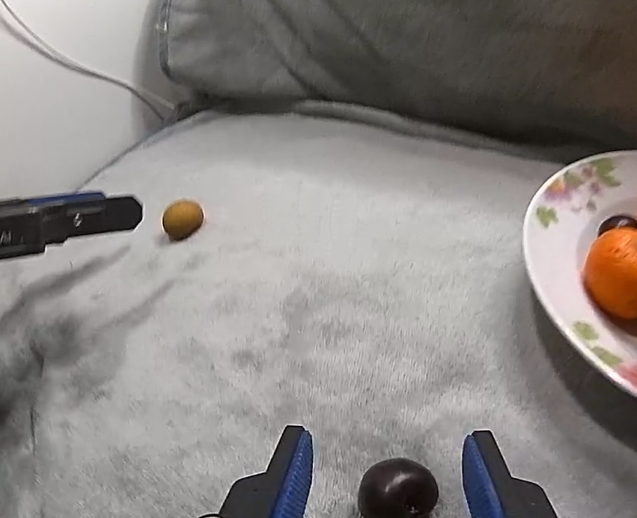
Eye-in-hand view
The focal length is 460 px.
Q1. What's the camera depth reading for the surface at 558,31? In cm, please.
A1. Approx. 21.3 cm.

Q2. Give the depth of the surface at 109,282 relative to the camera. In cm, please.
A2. Approx. 28.1 cm.

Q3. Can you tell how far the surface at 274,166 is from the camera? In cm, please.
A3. Approx. 34.3 cm.

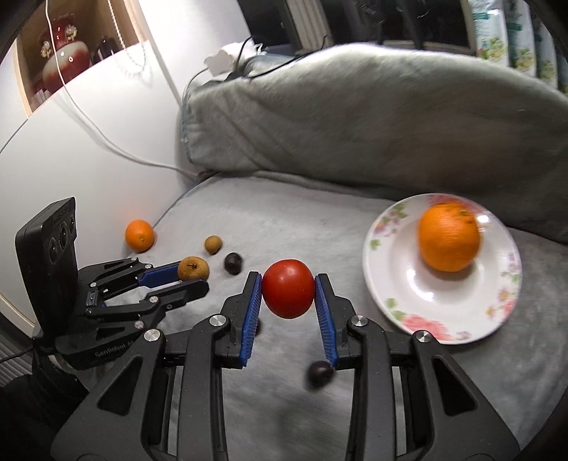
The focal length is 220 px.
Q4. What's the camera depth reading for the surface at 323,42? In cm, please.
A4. Approx. 72.9 cm.

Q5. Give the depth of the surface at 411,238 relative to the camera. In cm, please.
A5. Approx. 21.8 cm.

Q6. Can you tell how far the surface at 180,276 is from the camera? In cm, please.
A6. Approx. 17.2 cm.

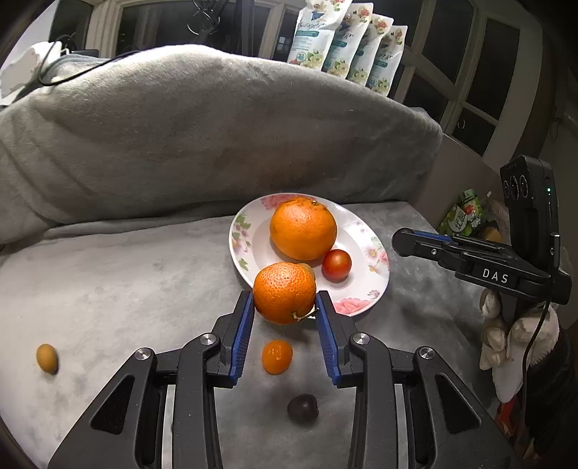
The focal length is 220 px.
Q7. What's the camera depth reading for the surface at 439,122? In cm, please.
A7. Approx. 135.8 cm.

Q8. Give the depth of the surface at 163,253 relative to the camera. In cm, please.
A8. Approx. 21.4 cm.

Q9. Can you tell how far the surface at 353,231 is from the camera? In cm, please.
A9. Approx. 28.1 cm.

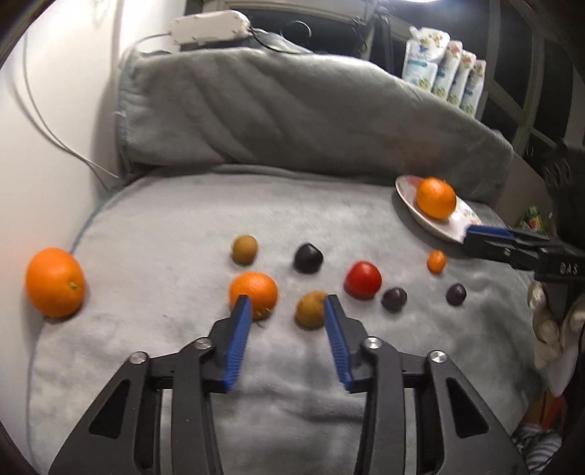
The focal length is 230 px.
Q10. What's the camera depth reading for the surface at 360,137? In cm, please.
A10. Approx. 29.8 cm.

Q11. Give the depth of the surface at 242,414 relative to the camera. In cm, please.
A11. Approx. 10.9 cm.

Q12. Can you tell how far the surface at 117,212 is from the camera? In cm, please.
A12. Approx. 23.0 cm.

